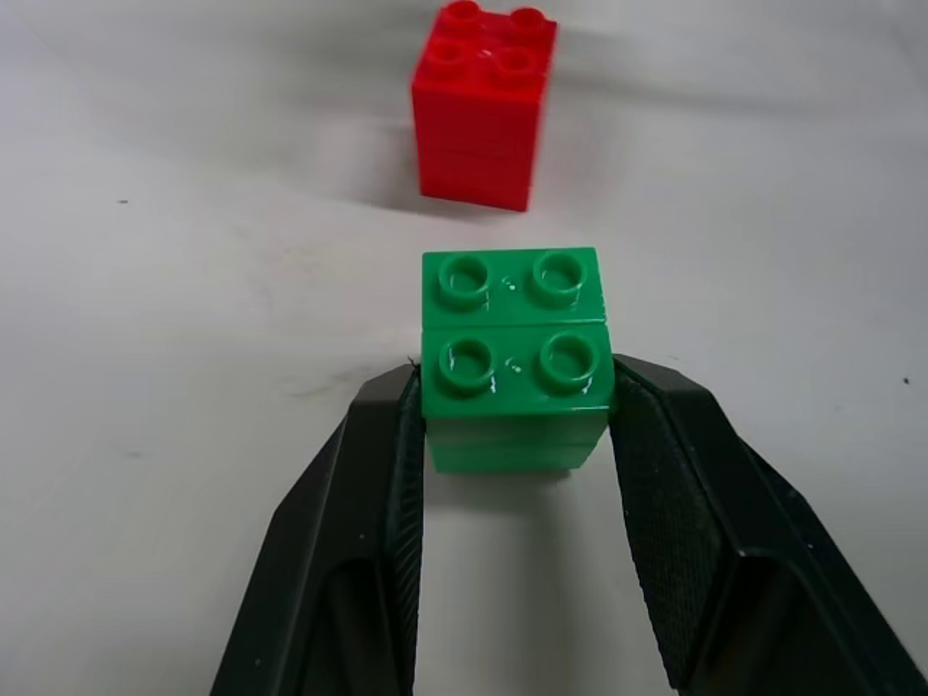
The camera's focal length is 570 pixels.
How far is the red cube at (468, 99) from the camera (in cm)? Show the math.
Actual span ≈ 3.0 cm
Opposite edges: (412, 90), (539, 111)
Apparent span = √((539 − 412)² + (111 − 90)²) = 129 px
Distance from the camera = focal length × actual span ÷ apparent span = 570 × 3.0 ÷ 129 = 13.3 cm
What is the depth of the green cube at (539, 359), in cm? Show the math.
Actual span ≈ 3.1 cm
Opposite edges: (422, 363), (611, 358)
Apparent span = √((611 − 422)² + (363 − 358)²) = 189 px
Distance from the camera = focal length × actual span ÷ apparent span = 570 × 3.1 ÷ 189 = 9.3 cm
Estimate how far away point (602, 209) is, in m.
0.163
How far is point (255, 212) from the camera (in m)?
0.161
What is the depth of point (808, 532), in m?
0.061
